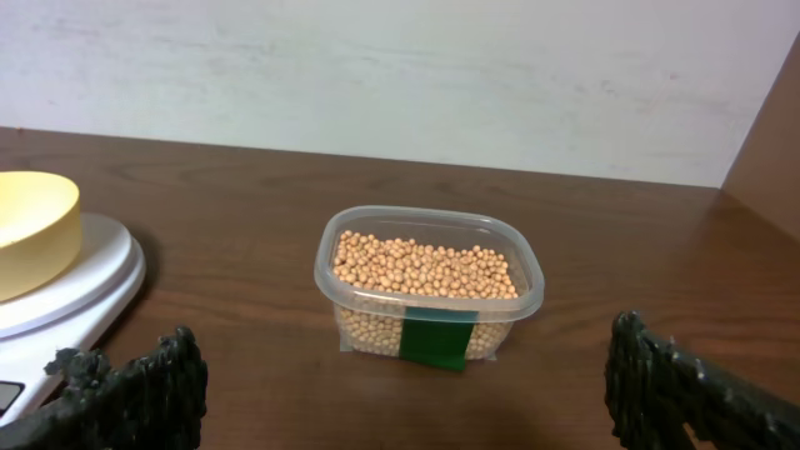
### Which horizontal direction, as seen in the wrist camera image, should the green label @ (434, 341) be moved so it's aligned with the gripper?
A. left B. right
A

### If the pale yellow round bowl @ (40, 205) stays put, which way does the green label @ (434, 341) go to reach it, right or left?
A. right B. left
B

